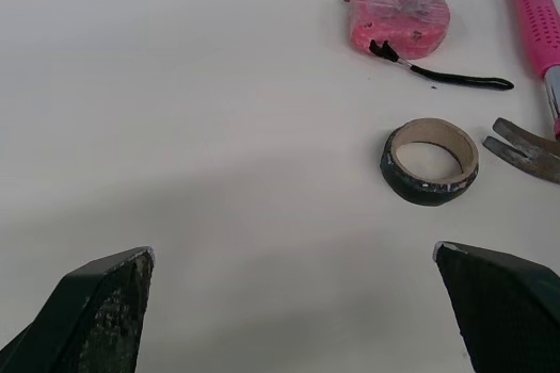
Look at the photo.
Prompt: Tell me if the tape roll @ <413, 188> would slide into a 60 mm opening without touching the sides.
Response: Yes.

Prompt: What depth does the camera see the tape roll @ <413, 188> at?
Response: 168 mm.

